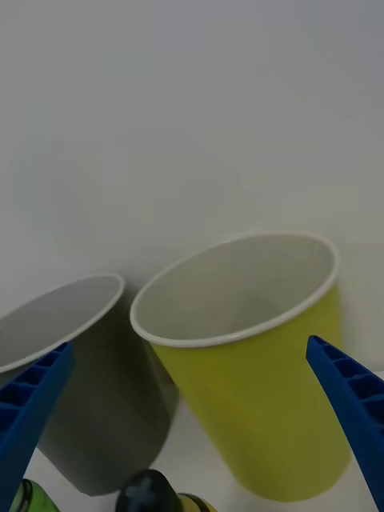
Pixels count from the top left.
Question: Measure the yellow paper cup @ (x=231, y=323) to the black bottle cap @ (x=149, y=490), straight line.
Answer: 0.265 meters

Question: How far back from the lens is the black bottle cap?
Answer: 0.161 meters

